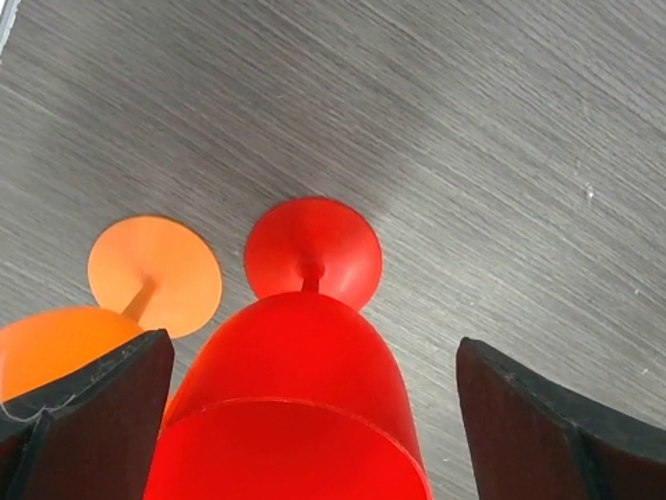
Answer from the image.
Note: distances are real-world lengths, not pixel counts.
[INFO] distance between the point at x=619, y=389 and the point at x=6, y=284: 0.37 metres
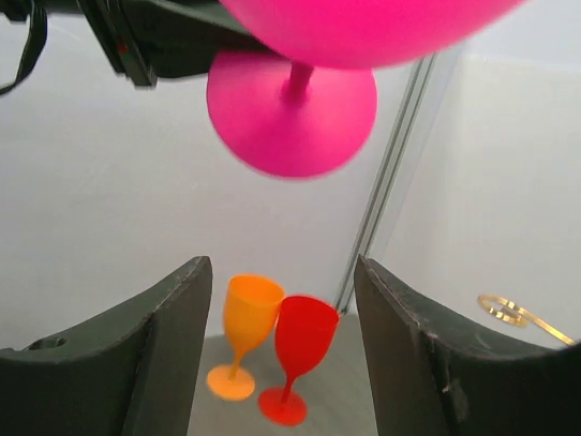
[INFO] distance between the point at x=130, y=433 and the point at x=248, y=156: 0.12 metres
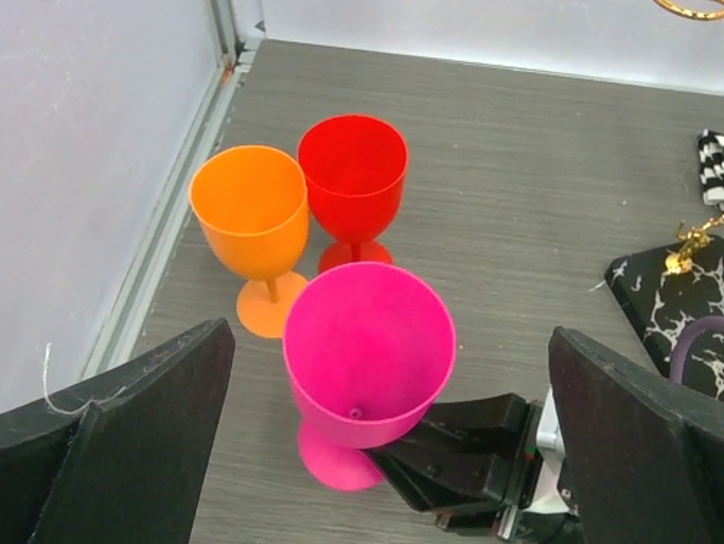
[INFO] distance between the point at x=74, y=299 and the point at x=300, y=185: 0.26 metres
